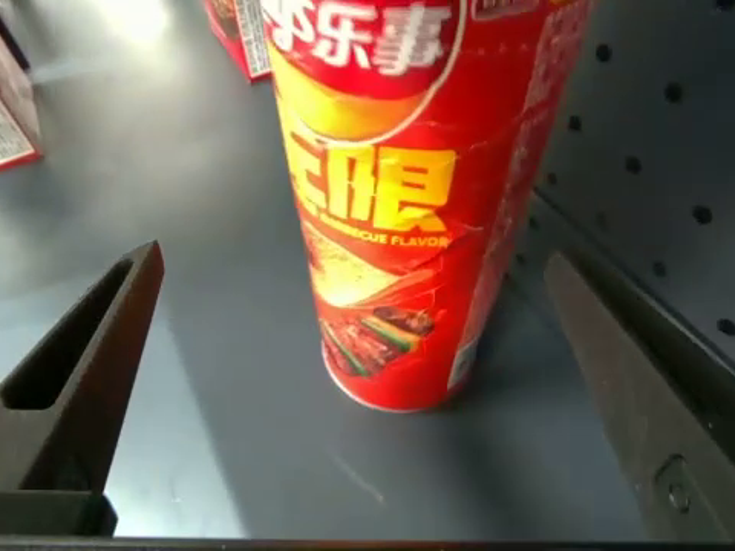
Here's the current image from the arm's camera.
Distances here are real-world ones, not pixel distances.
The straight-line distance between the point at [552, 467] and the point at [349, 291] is 12.7 centimetres.
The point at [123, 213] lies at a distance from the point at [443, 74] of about 26.8 centimetres.
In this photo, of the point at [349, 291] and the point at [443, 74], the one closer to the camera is the point at [443, 74].
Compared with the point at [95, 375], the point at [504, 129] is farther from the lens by 2.7 centimetres.
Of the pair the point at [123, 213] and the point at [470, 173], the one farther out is the point at [123, 213].
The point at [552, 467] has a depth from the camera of 21.5 centimetres.
